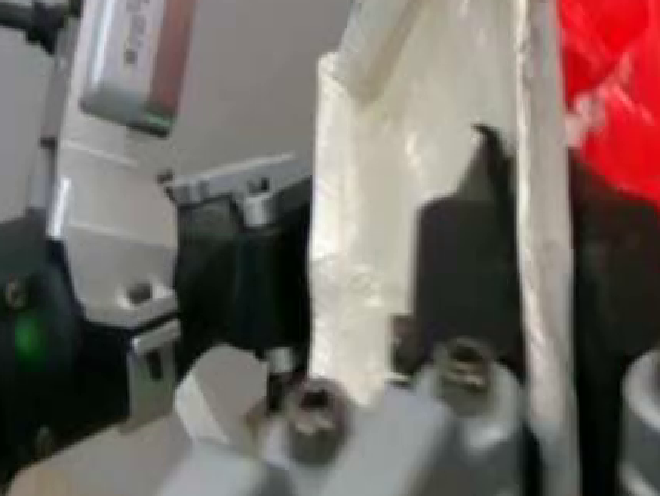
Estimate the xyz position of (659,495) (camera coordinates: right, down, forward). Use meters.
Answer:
(0.039, 0.022, 0.084)

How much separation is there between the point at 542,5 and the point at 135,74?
5.36 inches

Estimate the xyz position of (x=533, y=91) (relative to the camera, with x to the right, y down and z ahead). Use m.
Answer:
(0.031, -0.018, 0.109)

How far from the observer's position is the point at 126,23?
21.3 centimetres

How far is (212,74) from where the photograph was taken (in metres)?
0.551

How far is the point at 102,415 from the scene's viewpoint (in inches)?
8.31

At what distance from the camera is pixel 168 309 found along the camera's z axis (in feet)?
0.696

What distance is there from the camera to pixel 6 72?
51.1 centimetres

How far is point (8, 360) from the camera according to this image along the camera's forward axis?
20.1cm

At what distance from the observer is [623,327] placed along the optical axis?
0.092 meters

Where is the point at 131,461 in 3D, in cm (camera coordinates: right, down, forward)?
(-16.5, 13.6, 68.8)

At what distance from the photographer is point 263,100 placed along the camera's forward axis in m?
0.571

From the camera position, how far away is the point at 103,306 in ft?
0.670
